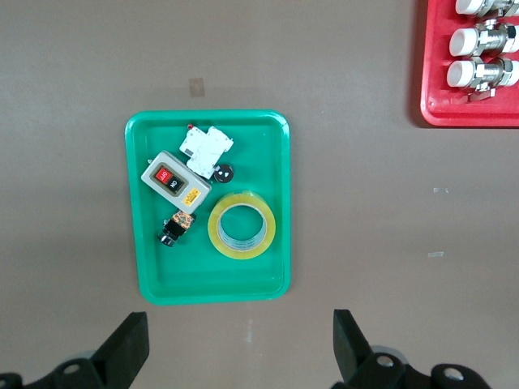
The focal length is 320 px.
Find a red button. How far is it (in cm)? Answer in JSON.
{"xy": [165, 174], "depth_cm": 48.4}
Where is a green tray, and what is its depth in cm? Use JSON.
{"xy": [186, 273], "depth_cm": 57.3}
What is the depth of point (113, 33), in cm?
49.0
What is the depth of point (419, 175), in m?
0.574
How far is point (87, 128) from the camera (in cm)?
51.4
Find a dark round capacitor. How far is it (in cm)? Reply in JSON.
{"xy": [224, 173], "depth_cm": 49.4}
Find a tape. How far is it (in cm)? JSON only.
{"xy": [237, 249], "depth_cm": 52.3}
